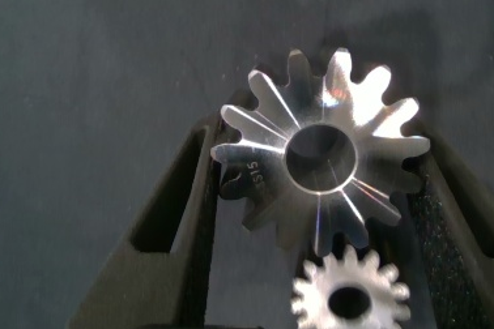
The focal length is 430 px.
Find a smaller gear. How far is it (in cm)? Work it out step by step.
Position in the image: (350, 302)
Edge pixels: (298, 324), (403, 284)
Size in the image = sqrt((403 - 298)^2 + (324 - 284)^2) = 112 px
Actual size: about 4.1 cm
Depth = focal length * actual size / size in the image = 430 * 4.1 / 112 = 15.7 cm
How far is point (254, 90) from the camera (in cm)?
9.8
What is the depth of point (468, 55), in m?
0.15
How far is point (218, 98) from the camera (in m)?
0.17
